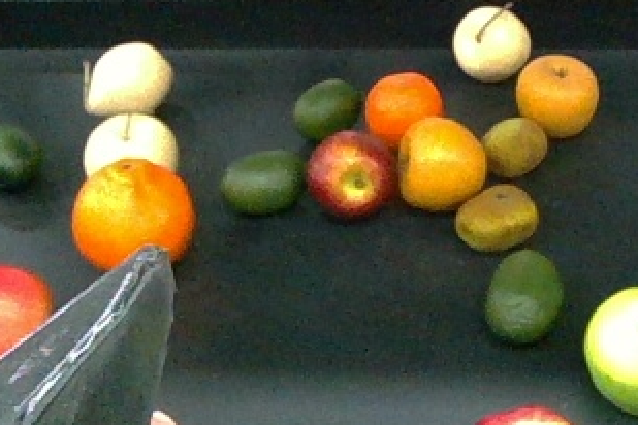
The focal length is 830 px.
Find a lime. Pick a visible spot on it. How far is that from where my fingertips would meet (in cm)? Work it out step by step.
Where the fingertips would meet: pixel (497, 279), depth ~ 10.0 cm
Lime: pixel (523, 302), depth ~ 60.6 cm
Forward = object depth - fingertip depth = 60.6 - 10.0 = 50.6 cm
Right of the fingertips ~ 5.8 cm
Down from the fingertips ~ 13.1 cm
Total distance = sqrt(forward**2 + right**2 + down**2) = sqrt(50.6**2 + 5.8**2 + 13.1**2) = 52.6 cm
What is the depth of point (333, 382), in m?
0.591
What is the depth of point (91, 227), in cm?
64.9
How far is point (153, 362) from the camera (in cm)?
9.5
